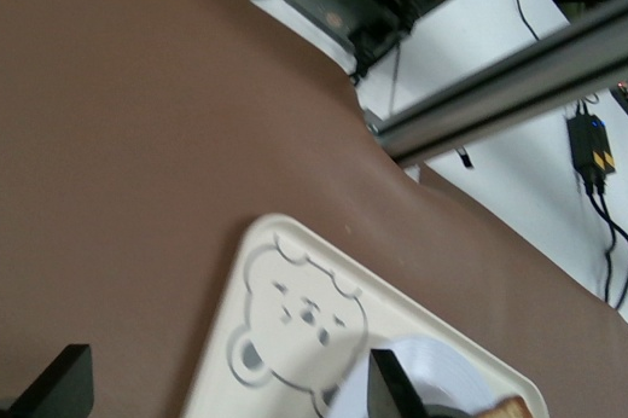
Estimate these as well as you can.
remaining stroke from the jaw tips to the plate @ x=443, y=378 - 6.9 inches
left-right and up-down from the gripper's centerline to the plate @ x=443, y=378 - right: 5.7 inches, down: 3.5 inches
